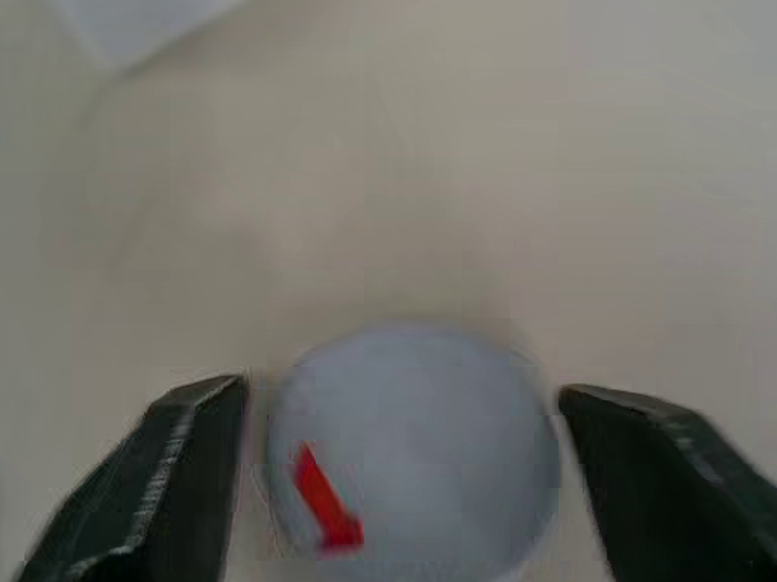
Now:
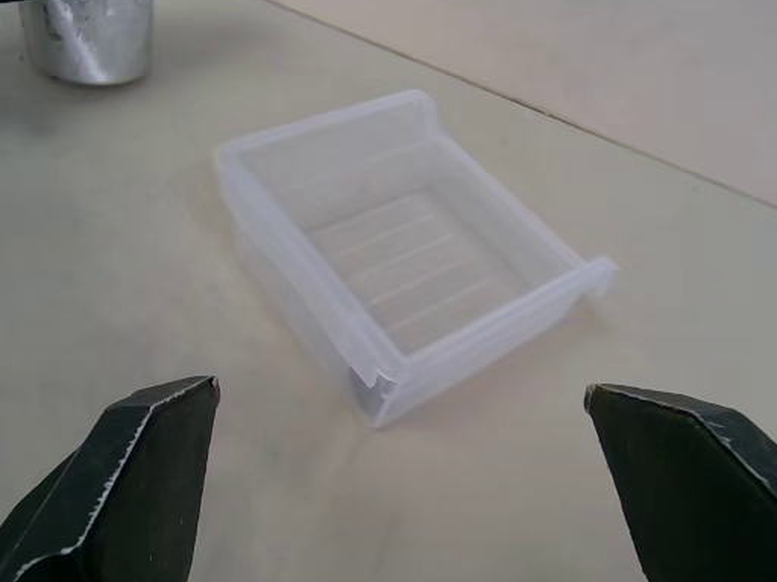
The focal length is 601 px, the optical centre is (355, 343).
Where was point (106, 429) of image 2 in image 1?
on the gripper
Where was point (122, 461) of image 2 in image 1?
on the gripper
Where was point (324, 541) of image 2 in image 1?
[82, 225]
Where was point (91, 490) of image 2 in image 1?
on the gripper
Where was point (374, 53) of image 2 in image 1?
out of view
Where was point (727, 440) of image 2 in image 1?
on the gripper
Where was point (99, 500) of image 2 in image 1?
on the gripper
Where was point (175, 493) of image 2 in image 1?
on the gripper
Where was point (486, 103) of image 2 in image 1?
out of view
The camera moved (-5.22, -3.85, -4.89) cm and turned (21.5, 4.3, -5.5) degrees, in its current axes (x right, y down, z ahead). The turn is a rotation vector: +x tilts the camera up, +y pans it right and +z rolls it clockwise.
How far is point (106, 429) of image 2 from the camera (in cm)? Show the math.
Same point in image 1: it moves with the camera, so can't triangulate
Estimated depth ≈ 7.2 cm
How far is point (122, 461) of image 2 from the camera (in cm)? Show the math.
Same point in image 1: it moves with the camera, so can't triangulate
Estimated depth ≈ 6.6 cm
